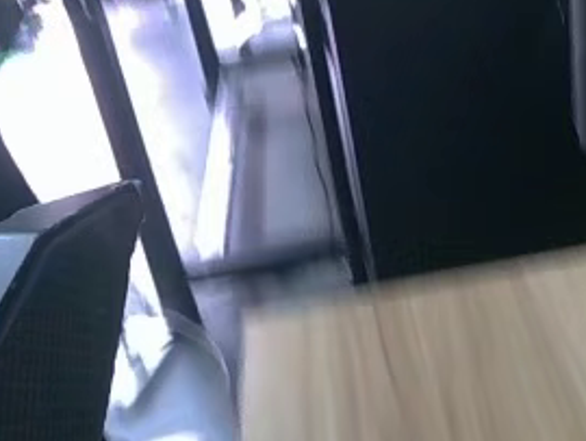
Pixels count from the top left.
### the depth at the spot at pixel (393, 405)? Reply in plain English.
The camera is separated from the spot at pixel (393, 405) by 46.7 cm.

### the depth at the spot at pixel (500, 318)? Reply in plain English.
The camera is separated from the spot at pixel (500, 318) by 50.7 cm.

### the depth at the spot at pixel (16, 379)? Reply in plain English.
The camera is separated from the spot at pixel (16, 379) by 7.5 cm.

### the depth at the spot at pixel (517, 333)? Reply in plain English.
The camera is separated from the spot at pixel (517, 333) by 49.2 cm.

